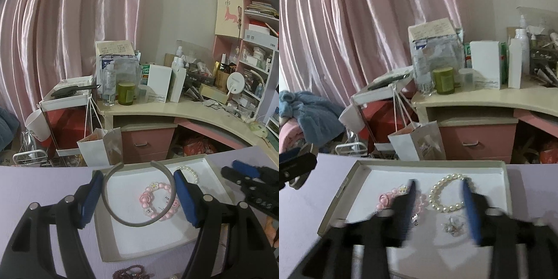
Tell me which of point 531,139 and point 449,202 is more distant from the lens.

Point 531,139

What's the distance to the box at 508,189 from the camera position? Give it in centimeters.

Around 18.8 centimeters

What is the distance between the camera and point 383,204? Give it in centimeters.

Around 24.3 centimeters

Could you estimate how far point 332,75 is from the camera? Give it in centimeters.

Around 93.9 centimeters

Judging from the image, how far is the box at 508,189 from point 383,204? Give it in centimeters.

Around 19.9 centimeters

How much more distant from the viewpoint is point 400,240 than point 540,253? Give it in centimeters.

Around 2.9 centimeters

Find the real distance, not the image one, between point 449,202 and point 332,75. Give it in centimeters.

Around 113.2 centimeters

